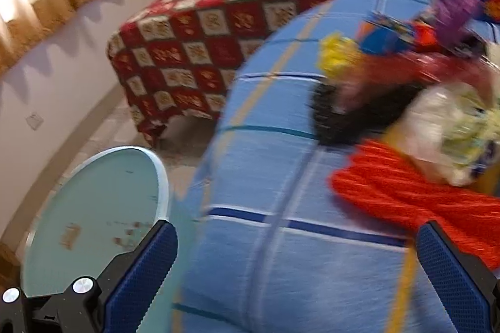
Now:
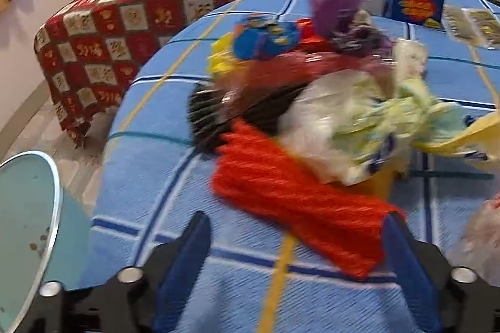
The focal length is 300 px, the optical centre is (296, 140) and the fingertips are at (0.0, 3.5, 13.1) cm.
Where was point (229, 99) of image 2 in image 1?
[350, 93]
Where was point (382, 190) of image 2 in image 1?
[491, 189]
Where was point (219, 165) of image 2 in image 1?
[346, 156]
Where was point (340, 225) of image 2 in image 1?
[476, 219]
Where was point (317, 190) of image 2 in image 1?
[440, 188]
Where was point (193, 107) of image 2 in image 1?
[313, 100]
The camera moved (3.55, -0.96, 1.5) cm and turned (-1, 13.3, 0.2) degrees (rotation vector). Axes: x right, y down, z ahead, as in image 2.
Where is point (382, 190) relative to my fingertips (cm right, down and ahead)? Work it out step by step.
Same point in image 1: (491, 189)
Lens distortion: too large to triangulate
Estimated depth ≈ 16.1 cm
Right of the camera ≈ 4.8 cm
Down from the camera ≈ 2.8 cm
Offset = (right, down, depth) - fingertips = (4.8, 2.8, 16.1) - (0.0, 3.5, 13.1) = (4.8, -0.7, 3.0) cm
If I closed now, would that point be between the fingertips? no
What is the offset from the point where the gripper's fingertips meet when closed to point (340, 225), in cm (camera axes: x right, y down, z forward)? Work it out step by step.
Same point in image 1: (476, 219)
Lens distortion: too large to triangulate
Estimated depth ≈ 13.8 cm
Right of the camera ≈ 2.1 cm
Down from the camera ≈ 4.1 cm
Offset = (right, down, depth) - fingertips = (2.1, 4.1, 13.8) - (0.0, 3.5, 13.1) = (2.1, 0.6, 0.7) cm
If I closed now, would that point be between the fingertips? maybe
